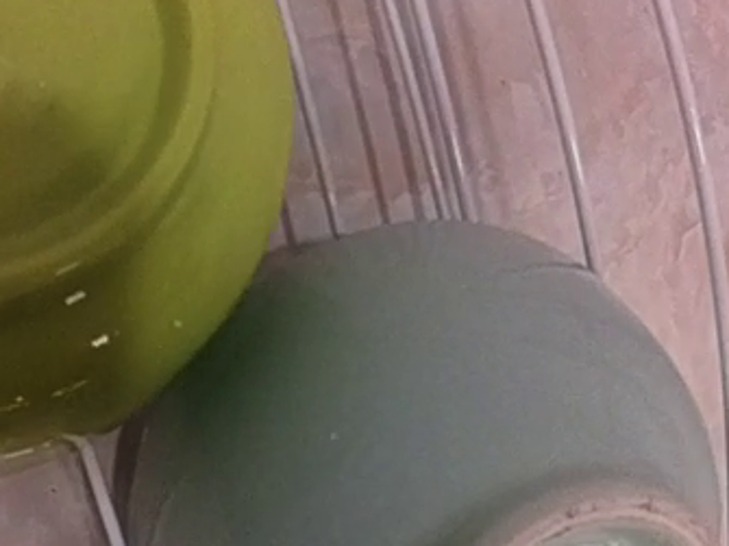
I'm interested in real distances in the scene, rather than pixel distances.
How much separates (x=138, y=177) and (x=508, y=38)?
178 mm

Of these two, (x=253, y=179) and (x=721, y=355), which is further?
(x=721, y=355)

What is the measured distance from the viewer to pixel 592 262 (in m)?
0.249

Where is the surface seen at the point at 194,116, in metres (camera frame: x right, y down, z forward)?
(-0.019, -0.018, 0.084)

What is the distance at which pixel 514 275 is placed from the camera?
0.401ft

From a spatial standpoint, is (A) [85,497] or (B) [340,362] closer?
(B) [340,362]

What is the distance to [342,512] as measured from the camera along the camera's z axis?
0.098 m

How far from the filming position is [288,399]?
0.110 meters

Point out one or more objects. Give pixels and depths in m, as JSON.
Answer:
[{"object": "pale green bowl", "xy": [423, 473], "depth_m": 0.097}]

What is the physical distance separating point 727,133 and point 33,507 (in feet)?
1.021

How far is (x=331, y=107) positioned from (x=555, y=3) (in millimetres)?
106

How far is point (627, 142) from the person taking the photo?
0.267 metres

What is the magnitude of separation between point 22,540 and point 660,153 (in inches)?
9.95

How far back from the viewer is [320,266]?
0.131 m

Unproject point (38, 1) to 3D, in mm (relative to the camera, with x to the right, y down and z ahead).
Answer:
(-36, -32, 79)

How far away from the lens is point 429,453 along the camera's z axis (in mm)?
98

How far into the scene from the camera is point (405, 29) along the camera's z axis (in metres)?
0.206
